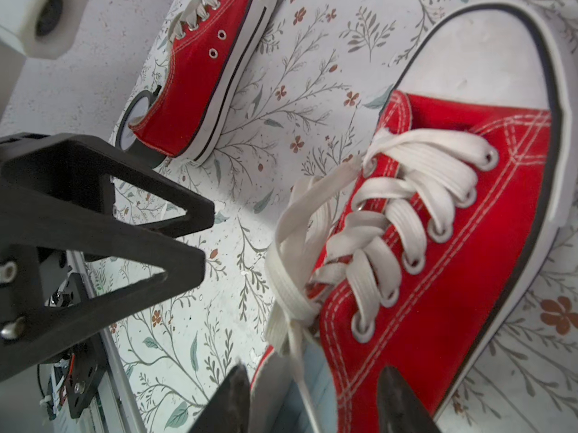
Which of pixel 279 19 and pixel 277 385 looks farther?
pixel 279 19

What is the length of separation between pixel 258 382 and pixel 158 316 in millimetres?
221

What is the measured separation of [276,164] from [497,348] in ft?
0.631

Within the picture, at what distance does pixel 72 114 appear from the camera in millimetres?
601

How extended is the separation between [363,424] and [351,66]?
0.219 m

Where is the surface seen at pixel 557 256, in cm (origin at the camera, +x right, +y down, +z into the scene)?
(11.6, 1.6, 12.4)

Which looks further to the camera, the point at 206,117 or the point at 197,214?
the point at 206,117

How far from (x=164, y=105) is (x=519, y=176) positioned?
0.290m

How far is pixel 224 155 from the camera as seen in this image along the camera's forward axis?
32.1cm

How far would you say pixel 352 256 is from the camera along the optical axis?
11.1 centimetres

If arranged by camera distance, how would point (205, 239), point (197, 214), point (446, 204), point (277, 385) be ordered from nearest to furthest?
point (446, 204) < point (277, 385) < point (197, 214) < point (205, 239)

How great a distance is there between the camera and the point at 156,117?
301 millimetres

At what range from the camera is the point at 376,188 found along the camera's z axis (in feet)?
0.414

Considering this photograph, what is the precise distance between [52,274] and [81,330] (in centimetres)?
2.8

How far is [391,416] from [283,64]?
0.938ft

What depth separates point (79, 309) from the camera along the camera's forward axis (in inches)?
4.87

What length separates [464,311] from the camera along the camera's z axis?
0.113 metres

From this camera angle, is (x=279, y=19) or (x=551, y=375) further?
(x=279, y=19)

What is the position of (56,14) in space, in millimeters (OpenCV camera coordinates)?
(-85, -70, 119)

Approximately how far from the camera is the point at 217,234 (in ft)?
0.959

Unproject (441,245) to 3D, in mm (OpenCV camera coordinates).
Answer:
(59, 10, 114)

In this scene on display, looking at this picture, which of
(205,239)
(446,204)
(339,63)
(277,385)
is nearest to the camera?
(446,204)

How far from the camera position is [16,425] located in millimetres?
494
